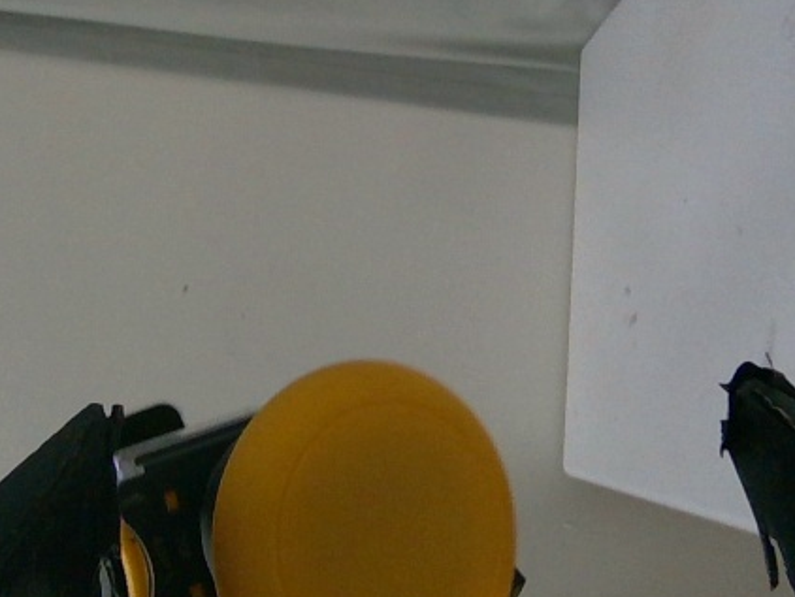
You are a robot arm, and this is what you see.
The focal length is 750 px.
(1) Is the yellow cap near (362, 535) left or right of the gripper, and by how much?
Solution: 0.4 centimeters to the left
